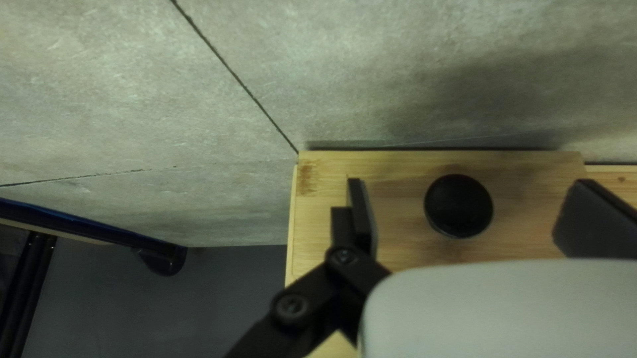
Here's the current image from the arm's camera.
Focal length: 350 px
* **the spot at x=68, y=46 distance from viewpoint:** 14.0 centimeters.
* **the spot at x=50, y=320 distance from viewpoint:** 65.0 centimeters.
* **the spot at x=108, y=154 distance from viewpoint:** 23.8 centimeters.
